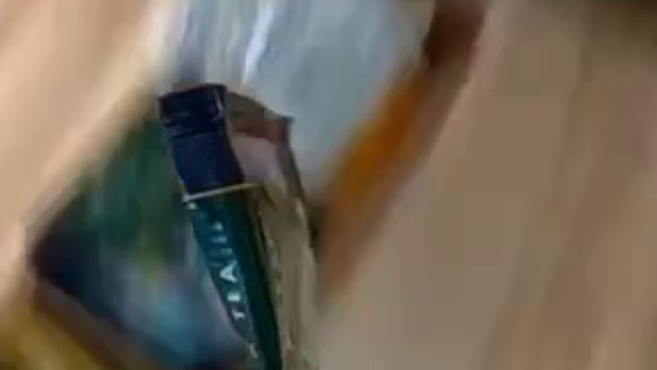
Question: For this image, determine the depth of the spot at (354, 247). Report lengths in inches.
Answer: 11.1 inches

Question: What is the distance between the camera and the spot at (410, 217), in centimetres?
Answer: 29.1 centimetres

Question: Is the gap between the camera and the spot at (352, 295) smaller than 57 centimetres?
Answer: yep

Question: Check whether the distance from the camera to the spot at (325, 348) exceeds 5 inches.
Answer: yep

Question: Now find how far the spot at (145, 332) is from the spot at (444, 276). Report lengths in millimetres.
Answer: 117 millimetres

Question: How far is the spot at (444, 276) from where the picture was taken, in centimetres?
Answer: 28.2 centimetres

